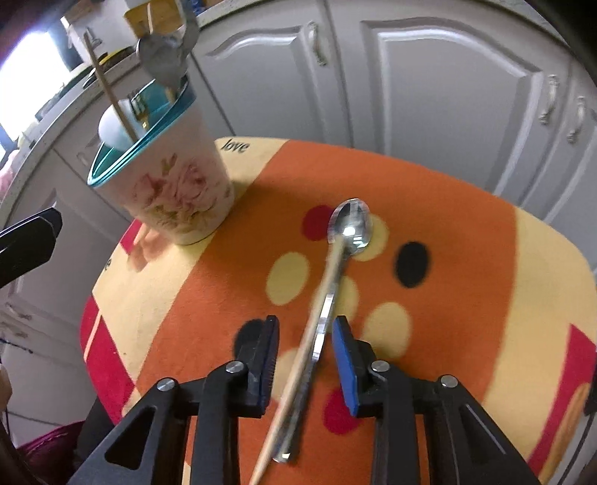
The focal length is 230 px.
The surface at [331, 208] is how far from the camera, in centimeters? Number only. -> 18.8
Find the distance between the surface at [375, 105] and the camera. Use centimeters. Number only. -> 38.3
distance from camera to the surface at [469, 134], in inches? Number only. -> 12.0
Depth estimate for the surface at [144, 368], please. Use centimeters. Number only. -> 16.3
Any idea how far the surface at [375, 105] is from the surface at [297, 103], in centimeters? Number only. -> 20.5
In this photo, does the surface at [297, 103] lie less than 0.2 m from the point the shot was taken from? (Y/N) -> N.
